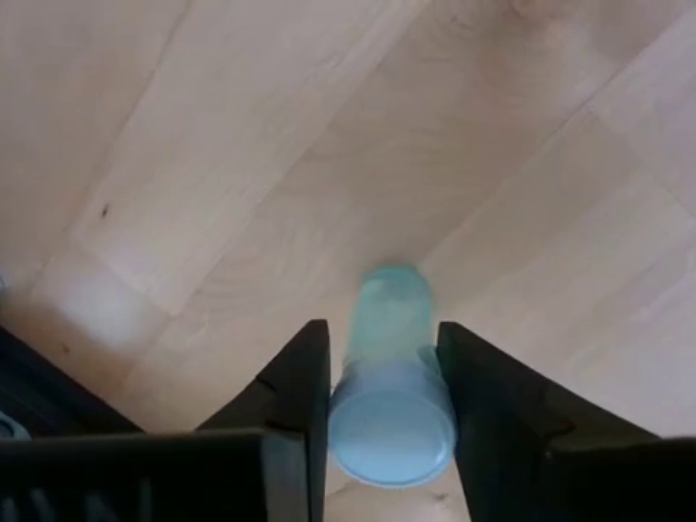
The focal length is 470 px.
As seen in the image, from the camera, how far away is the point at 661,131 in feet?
0.386

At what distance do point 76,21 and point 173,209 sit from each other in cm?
5.9

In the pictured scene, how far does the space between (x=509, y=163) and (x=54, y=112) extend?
13.7 centimetres

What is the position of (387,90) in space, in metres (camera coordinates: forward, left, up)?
(0.125, -0.010, 0.045)

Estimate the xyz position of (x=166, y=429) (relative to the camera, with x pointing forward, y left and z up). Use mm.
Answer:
(190, 75, -69)

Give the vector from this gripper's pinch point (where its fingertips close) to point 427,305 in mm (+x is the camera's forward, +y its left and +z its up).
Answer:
(28, -15, 7)

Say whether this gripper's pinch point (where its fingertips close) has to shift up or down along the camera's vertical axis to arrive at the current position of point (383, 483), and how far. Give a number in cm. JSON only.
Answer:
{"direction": "down", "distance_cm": 2.3}

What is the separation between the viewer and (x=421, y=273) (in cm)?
14.4

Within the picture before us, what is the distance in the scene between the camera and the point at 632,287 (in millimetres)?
135

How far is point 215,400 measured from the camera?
7.01 inches

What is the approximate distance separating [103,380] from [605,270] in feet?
0.602

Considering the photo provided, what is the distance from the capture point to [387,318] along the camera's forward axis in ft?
0.380

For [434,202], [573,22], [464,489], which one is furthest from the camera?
[434,202]

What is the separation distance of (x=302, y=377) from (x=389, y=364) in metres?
0.021

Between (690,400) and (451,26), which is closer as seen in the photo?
(451,26)

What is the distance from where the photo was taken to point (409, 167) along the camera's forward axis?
13.2 cm

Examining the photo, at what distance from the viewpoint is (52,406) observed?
0.173m

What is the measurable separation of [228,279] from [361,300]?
48mm

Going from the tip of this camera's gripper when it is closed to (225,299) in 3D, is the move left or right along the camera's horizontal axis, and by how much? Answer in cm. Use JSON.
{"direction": "left", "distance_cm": 5.0}

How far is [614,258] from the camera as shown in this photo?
13.2 centimetres

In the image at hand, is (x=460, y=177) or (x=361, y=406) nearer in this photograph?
(x=361, y=406)

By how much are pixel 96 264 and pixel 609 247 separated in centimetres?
16.5

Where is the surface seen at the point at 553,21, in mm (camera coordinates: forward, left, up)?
(112, -49, 57)

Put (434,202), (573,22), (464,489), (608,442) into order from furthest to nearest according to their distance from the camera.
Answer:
(434,202) > (573,22) > (464,489) > (608,442)

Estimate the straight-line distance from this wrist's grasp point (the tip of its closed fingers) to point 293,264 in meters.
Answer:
0.052

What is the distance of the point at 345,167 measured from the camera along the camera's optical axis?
5.31 inches

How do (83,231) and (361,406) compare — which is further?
(83,231)
